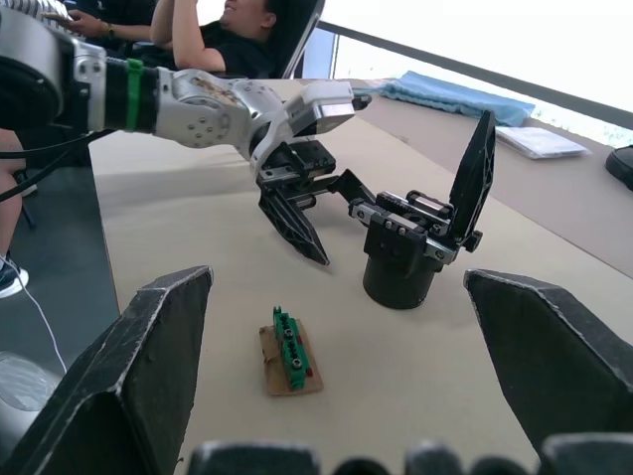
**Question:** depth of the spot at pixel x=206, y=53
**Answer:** Around 1.173 m.

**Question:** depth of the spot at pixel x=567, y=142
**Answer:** Around 0.611 m.

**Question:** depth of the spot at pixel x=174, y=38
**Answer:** Around 1.146 m.

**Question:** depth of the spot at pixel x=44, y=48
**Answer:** Around 0.256 m.

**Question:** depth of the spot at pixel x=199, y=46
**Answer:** Around 1.157 m.

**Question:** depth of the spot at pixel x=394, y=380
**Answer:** Around 0.220 m.

